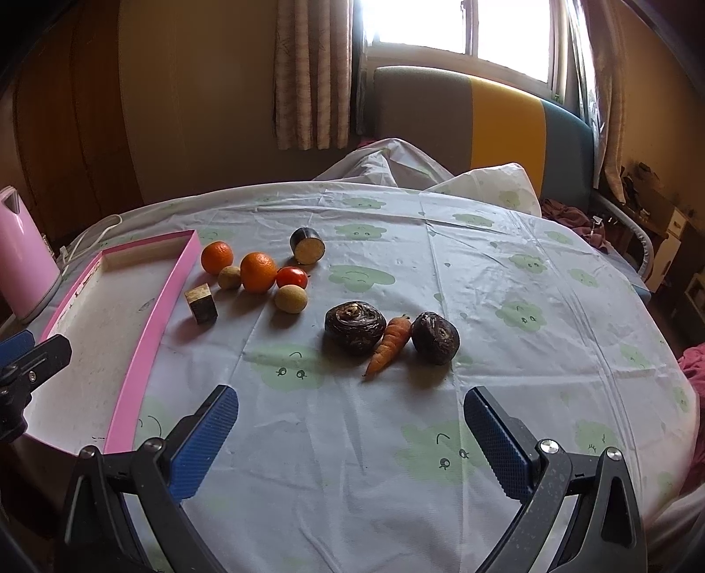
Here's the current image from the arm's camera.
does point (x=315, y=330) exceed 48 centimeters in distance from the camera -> no
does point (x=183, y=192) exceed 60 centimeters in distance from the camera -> yes
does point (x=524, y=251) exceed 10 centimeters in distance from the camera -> yes
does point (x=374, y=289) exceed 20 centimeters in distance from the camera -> yes
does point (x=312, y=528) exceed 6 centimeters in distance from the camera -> yes
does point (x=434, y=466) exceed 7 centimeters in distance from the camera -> yes
